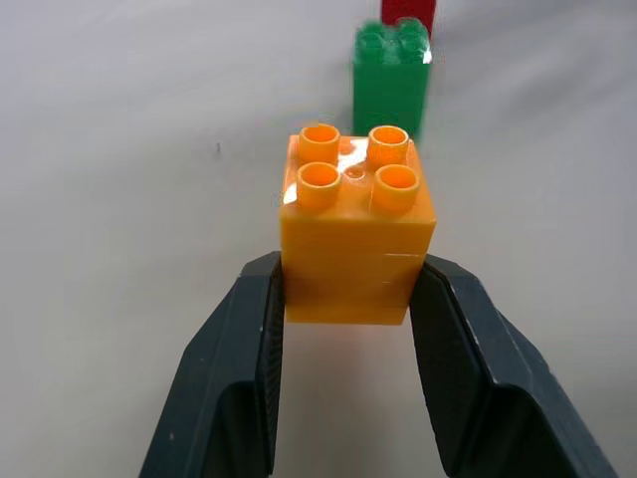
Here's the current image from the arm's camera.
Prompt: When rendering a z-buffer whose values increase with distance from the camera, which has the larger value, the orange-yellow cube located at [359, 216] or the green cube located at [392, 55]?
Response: the green cube

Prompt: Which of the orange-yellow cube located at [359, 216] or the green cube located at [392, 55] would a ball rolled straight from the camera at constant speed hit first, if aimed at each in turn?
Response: the orange-yellow cube

